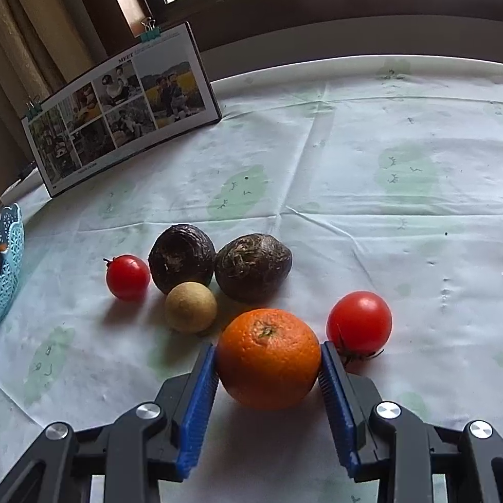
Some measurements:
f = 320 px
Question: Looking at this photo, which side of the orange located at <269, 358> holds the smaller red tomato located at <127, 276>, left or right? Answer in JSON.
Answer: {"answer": "left"}

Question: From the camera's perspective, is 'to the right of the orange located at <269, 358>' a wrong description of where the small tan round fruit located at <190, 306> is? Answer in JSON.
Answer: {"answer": "yes"}

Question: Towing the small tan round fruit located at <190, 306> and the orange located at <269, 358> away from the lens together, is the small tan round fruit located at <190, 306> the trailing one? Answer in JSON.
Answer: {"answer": "no"}

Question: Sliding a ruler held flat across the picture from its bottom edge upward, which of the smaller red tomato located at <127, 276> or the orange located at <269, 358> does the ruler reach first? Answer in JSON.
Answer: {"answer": "the orange"}

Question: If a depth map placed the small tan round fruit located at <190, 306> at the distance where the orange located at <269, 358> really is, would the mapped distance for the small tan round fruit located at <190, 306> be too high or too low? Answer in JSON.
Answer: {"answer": "too low"}

